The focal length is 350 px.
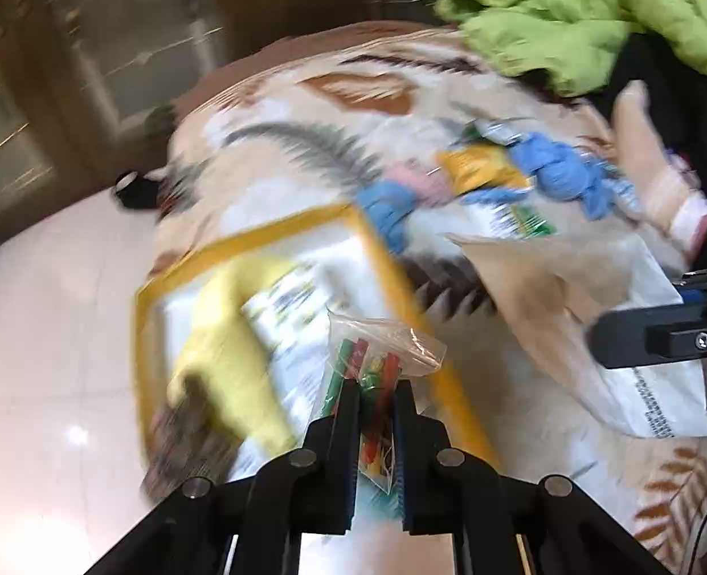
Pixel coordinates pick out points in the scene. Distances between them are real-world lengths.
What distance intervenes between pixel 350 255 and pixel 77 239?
3.782 feet

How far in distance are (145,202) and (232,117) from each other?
0.682 metres

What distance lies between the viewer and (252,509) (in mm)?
61

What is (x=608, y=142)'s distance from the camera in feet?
1.144

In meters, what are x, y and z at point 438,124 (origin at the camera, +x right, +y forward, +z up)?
(0.095, 0.361, 0.187)

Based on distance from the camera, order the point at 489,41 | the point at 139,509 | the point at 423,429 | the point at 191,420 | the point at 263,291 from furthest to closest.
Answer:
the point at 139,509, the point at 489,41, the point at 263,291, the point at 191,420, the point at 423,429

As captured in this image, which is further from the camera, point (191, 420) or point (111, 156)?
point (111, 156)

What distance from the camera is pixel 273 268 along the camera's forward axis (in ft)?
0.783

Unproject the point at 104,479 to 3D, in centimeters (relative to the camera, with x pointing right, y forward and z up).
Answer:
(-55.7, 53.9, -40.9)

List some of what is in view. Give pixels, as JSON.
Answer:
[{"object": "clear bag", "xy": [380, 352]}]

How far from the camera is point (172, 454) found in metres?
0.151

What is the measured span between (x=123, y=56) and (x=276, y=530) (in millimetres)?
1189

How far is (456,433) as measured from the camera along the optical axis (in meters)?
0.169

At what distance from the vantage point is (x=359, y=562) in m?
0.162

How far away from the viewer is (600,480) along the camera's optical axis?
17.5cm

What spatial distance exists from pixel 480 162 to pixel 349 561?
0.315 m

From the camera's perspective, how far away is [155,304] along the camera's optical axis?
247 mm

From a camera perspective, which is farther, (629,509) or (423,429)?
(629,509)
